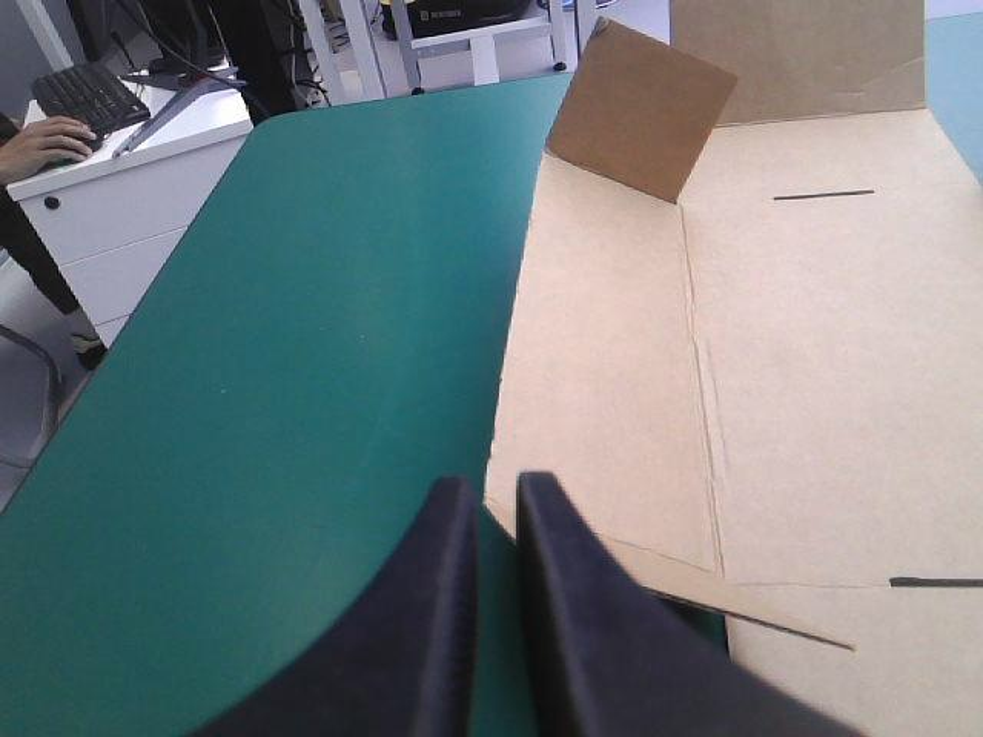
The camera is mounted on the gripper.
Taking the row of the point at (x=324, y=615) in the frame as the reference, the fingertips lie above it.
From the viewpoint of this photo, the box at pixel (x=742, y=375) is 0.371 metres away.
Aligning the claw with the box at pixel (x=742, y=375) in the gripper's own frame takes 0.126 metres to the right and 0.080 metres down.
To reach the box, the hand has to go right.
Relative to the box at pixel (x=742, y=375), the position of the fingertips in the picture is lower.
